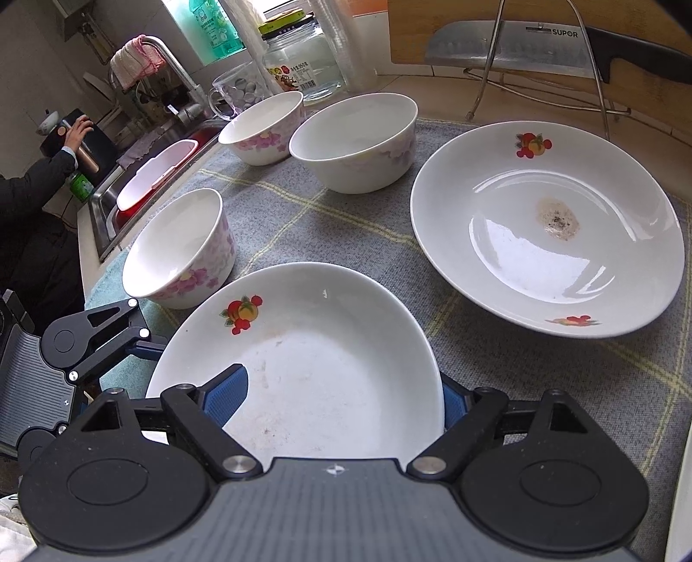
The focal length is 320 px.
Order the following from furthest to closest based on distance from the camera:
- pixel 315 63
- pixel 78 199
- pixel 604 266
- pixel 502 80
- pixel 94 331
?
pixel 78 199 → pixel 315 63 → pixel 502 80 → pixel 94 331 → pixel 604 266

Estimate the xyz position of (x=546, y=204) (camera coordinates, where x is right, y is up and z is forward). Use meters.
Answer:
(0.143, 0.062, 0.177)

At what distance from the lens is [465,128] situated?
10.03 inches

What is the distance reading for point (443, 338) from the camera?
0.543 feet

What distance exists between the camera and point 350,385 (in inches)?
5.99

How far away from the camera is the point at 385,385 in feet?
0.47

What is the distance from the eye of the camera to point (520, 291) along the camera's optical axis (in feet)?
0.51

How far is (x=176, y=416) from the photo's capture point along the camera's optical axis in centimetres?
7.0

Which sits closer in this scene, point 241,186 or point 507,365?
point 507,365

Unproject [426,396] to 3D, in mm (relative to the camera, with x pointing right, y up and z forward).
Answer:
(34, -38, 113)

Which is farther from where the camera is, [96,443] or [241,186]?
[241,186]

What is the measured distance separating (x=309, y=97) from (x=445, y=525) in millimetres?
502

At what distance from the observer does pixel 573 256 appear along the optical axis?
0.498 ft

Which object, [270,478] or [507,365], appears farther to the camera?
[507,365]

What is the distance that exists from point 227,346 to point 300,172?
0.623ft

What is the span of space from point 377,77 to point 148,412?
50.5 centimetres

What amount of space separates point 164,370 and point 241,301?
0.217 feet

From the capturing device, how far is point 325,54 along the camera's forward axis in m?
0.36

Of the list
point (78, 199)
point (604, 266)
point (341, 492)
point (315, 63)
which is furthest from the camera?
point (78, 199)

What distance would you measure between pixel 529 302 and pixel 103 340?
0.27 m

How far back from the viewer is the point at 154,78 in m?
0.77

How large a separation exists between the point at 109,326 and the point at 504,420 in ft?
0.76

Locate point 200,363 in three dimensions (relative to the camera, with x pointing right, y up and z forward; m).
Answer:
(-0.083, -0.041, 0.184)
